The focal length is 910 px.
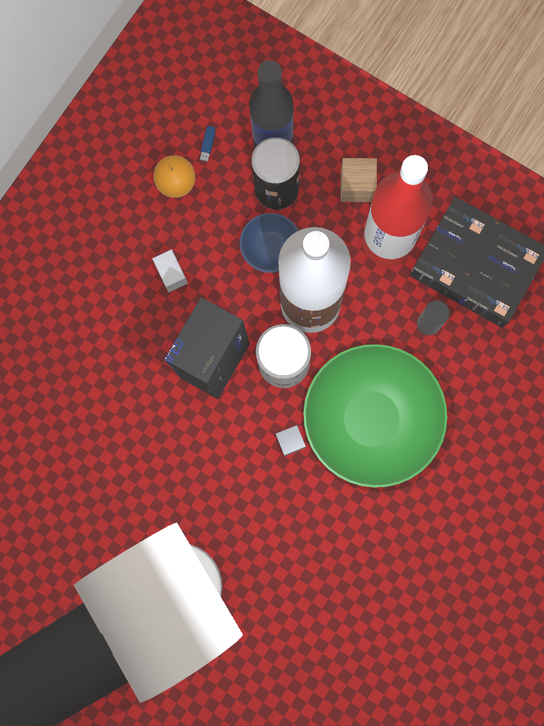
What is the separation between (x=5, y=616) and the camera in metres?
1.281

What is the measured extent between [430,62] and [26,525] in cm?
160.8

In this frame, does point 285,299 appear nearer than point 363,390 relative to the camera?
Yes

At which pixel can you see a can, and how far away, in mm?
(275,173), 1244 mm

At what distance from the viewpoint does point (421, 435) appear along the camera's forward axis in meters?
1.288

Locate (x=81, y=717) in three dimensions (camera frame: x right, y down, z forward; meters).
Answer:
(-0.264, 0.490, 1.258)

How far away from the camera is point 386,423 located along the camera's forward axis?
1.306 metres

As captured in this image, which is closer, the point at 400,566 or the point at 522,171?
the point at 400,566

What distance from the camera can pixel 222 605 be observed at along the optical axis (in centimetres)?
70.0

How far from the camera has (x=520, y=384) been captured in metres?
1.315

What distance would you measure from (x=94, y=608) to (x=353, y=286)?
2.519 ft

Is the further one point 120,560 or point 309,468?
point 309,468

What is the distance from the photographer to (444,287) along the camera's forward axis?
4.265 ft

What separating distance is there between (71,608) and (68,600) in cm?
1.2

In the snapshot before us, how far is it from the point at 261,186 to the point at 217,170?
12.3 centimetres

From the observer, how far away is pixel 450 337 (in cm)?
132.7

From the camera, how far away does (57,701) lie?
70.6cm

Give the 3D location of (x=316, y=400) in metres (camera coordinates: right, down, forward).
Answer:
(0.064, 0.054, 1.289)
